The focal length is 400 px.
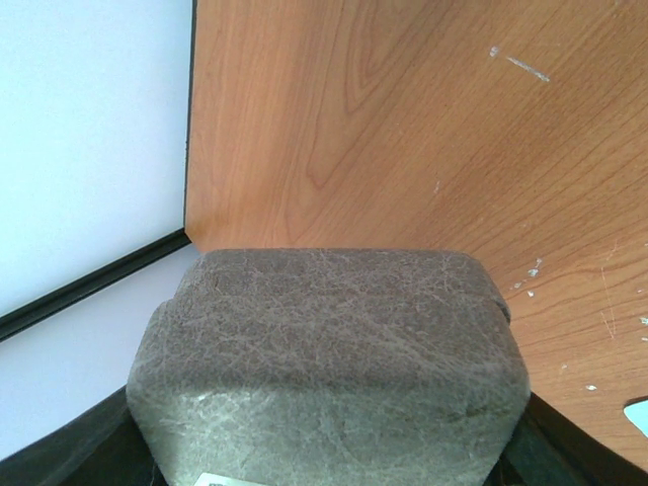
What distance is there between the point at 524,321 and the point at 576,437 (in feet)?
0.75

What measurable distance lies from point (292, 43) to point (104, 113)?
0.27m

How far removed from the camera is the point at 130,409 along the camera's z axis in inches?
2.50

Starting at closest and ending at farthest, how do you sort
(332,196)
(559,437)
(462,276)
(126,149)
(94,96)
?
(559,437) < (462,276) < (332,196) < (94,96) < (126,149)

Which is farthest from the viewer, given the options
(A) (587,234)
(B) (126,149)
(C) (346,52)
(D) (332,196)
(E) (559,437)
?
(B) (126,149)

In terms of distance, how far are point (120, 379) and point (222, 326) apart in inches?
28.87

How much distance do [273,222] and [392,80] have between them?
9.87 inches

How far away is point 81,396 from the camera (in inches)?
25.66

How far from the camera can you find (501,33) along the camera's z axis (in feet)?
0.63

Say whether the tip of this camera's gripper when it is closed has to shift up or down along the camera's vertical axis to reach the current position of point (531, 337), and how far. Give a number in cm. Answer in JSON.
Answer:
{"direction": "down", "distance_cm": 3.3}

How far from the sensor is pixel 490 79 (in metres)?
0.21

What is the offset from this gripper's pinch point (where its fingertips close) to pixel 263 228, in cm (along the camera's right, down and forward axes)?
(-7.6, -4.9, 40.2)

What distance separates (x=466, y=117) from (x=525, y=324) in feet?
0.47

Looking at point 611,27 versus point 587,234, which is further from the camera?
point 587,234

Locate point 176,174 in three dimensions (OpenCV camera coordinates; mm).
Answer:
(-239, -108, 643)

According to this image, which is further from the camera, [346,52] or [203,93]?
[203,93]

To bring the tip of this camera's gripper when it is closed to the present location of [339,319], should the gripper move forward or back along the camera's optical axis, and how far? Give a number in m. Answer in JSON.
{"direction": "back", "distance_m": 0.026}

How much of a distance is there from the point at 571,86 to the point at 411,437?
0.612 feet

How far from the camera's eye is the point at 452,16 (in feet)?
0.68

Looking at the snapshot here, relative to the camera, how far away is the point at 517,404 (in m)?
0.06

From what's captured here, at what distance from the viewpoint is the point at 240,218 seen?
1.751ft

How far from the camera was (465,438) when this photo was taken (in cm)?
6.4

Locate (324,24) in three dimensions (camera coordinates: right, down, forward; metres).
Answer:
(0.001, -0.150, 0.272)

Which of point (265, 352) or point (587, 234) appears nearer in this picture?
point (265, 352)

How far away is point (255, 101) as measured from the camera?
37.9 cm

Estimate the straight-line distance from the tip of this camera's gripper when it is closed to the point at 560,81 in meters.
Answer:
0.18

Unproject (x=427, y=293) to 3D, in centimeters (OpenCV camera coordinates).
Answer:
(2.0, 1.0, 7.5)
